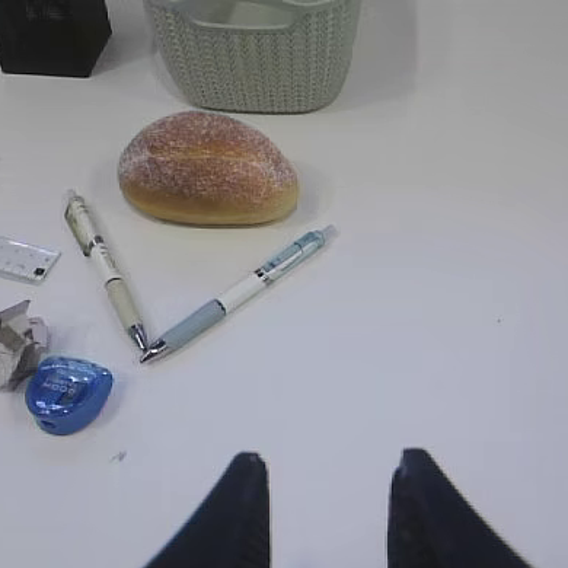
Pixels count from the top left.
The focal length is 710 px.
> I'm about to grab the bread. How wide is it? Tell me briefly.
6.8 cm wide.
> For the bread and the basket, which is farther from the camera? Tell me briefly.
Farther: the basket
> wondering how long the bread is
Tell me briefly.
Roughly 10.8 cm.
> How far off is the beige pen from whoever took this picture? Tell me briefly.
About 46.1 cm.
